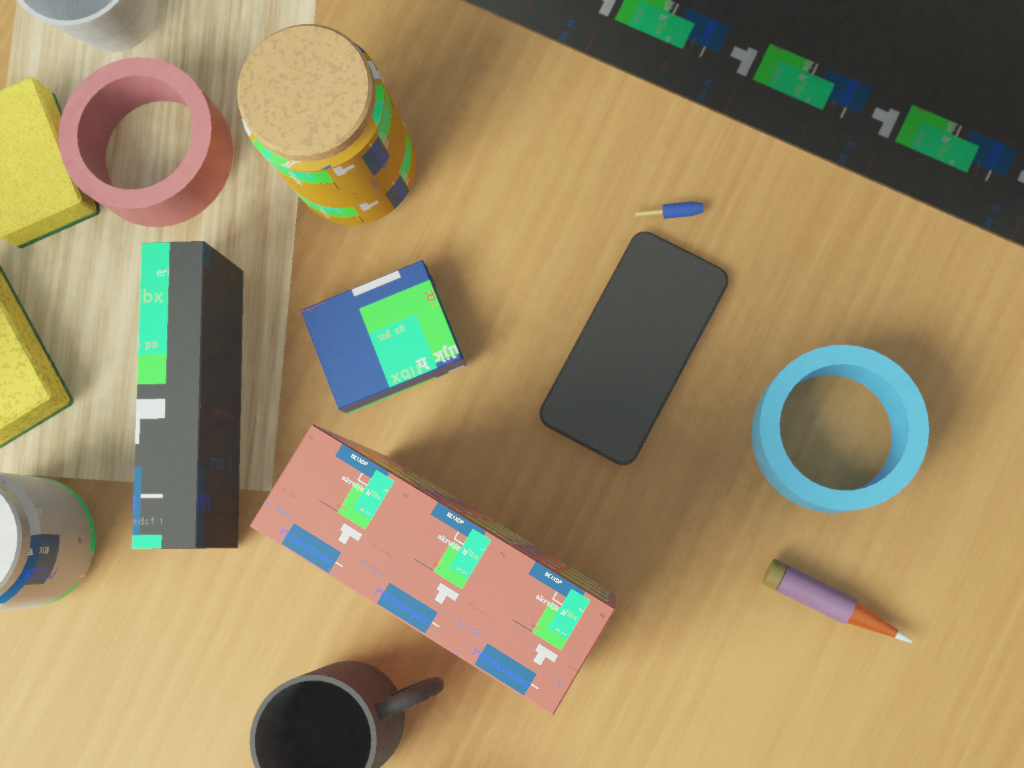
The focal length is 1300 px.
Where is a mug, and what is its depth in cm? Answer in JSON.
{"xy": [335, 718], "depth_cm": 81.8}
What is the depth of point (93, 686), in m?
0.837
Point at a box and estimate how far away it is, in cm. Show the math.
Location: (383, 337)
Endpoints: (321, 362), (445, 312)
Size in the image = sqrt((445 - 321)^2 + (362 - 312)^2) = 134 px
Actual size ≈ 8.5 cm
Depth = focal length * actual size / size in the image = 1300 * 8.5 / 134 = 82.5 cm
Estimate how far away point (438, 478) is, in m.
0.837
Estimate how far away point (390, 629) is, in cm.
82.7
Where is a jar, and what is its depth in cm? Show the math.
Location: (327, 123)
Endpoints: (264, 156), (389, 94)
Size in the image = sqrt((389 - 264)^2 + (156 - 94)^2) = 140 px
Actual size ≈ 8.0 cm
Depth = focal length * actual size / size in the image = 1300 * 8.0 / 140 = 74.3 cm
